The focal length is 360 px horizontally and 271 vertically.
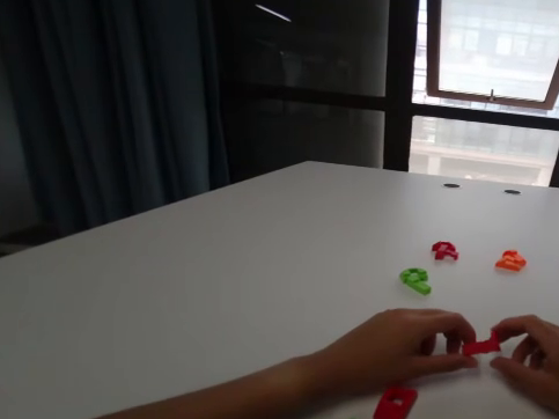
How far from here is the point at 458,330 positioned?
0.322m

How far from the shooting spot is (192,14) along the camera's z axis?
1.679 meters

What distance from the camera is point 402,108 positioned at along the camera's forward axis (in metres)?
1.623

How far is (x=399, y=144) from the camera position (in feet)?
5.558

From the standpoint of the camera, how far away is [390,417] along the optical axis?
0.302 m

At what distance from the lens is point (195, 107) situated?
75.09 inches

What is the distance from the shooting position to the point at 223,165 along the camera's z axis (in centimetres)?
214.5
